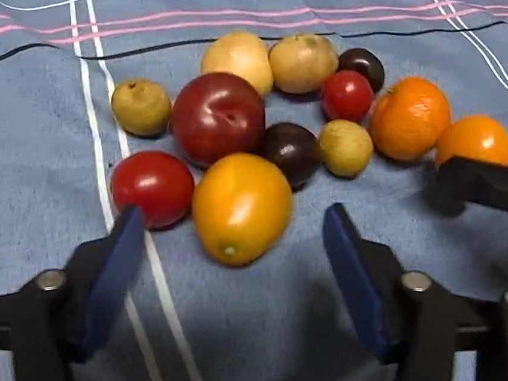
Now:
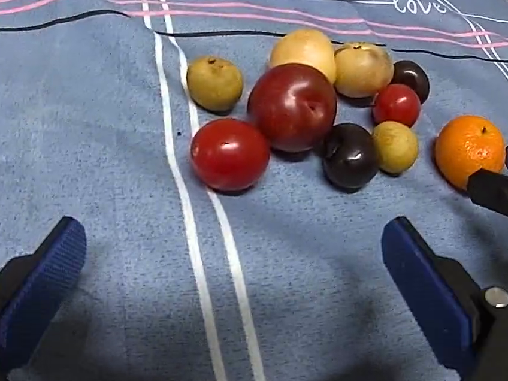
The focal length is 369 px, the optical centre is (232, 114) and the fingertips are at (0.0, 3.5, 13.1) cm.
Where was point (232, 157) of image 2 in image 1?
[150, 188]
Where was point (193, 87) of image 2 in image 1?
[119, 114]
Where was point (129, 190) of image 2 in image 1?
[58, 233]
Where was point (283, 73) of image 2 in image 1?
[199, 86]
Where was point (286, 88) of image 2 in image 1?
[202, 102]
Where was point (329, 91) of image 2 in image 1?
[252, 97]
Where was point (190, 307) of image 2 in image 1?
[129, 349]
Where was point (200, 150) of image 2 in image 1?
[119, 184]
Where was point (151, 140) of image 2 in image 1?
[83, 175]
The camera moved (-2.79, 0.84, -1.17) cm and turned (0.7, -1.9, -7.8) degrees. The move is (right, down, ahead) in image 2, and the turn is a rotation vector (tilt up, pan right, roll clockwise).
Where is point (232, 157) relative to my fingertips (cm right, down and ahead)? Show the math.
In image 1: (150, 188)
Lens distortion: small
Without the rotation = (150, 188) rotated by (-0.7, 1.9, 7.8) degrees = (153, 181)
Disparity in x = 153 - 232 = -79 px
Pixels from centre = 153 - 232 = -79 px
Depth = (focal length × move right - pixels from centre × move ahead) / disparity = (369 × (-2.79) - (-79) × (-1.17)) / (-79) = (-1029.51 - 92.43) / (-79) = -1121.94 / (-79) = 14.2 cm
Right of the camera = (x - centre x) × depth / focal length = (232 - 232) × 14.2 / 369 = 0.0 cm
Down from the camera = (y - centre y) × depth / focal length = (157 - 114) × 14.2 / 369 = 1.7 cm
Offset = (right, down, depth) - fingertips = (0.0, 1.7, 14.2) - (0.0, 3.5, 13.1) = (0.0, -1.8, 1.1) cm
If I closed now, would that point be between the fingertips? no
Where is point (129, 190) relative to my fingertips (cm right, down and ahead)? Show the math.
In image 1: (58, 233)
Lens distortion: too large to triangulate
Depth ≈ 14.1 cm
Right of the camera ≈ -4.1 cm
Down from the camera ≈ 3.0 cm
Offset = (right, down, depth) - fingertips = (-4.1, 3.0, 14.1) - (0.0, 3.5, 13.1) = (-4.1, -0.5, 1.0) cm
If I closed now, would that point be between the fingertips? maybe
